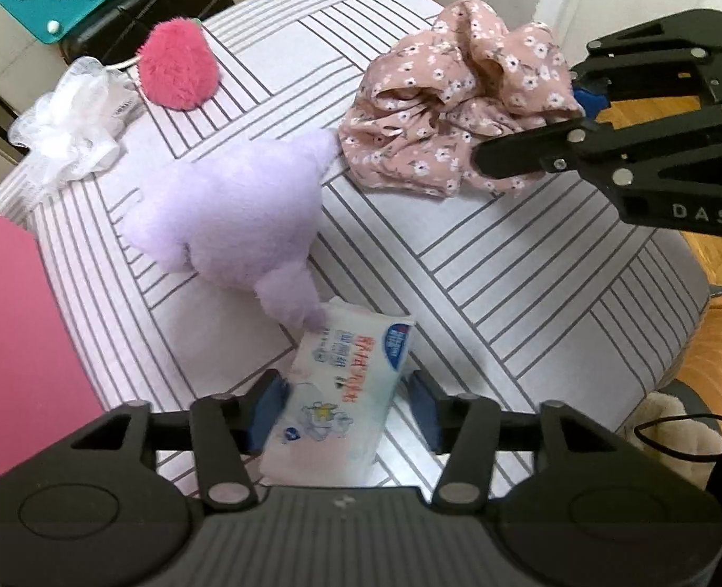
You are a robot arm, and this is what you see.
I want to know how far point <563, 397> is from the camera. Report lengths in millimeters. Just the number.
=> 168
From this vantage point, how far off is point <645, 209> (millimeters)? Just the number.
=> 98
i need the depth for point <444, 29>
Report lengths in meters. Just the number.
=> 0.130
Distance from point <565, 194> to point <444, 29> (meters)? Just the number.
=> 0.115
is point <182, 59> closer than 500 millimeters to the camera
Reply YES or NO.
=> YES
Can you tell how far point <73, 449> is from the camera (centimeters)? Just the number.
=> 5.9
